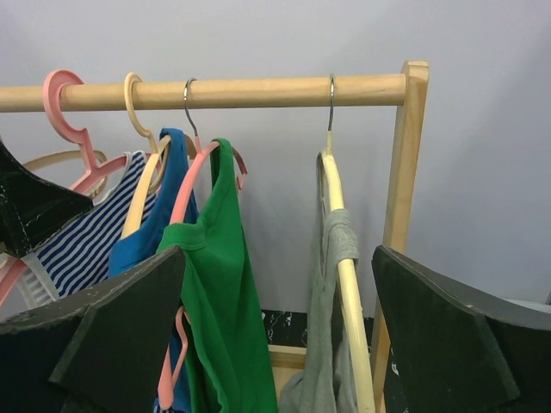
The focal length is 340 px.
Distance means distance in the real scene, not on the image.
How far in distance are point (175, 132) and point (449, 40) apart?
433mm

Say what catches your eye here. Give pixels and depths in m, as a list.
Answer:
- rack post [405,215]: 0.349 m

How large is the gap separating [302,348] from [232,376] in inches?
12.70

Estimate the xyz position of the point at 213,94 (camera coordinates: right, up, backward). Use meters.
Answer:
(-0.064, 0.114, -0.329)

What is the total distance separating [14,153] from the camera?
728mm

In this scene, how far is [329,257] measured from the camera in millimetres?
274

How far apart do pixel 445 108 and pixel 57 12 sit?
677mm

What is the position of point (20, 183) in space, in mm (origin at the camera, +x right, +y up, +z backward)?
(-199, 20, -256)

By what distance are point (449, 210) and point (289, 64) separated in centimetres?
40.3

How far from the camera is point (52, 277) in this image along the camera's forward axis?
319 millimetres

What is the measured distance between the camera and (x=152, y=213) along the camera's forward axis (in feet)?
1.108

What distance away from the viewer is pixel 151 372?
0.372 feet

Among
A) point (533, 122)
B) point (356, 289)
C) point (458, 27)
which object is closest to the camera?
point (356, 289)

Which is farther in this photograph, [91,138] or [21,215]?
[91,138]

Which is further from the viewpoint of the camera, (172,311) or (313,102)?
(313,102)

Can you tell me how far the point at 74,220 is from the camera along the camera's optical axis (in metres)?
0.334

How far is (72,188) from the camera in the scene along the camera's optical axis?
37.3 cm

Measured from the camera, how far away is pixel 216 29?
0.547m
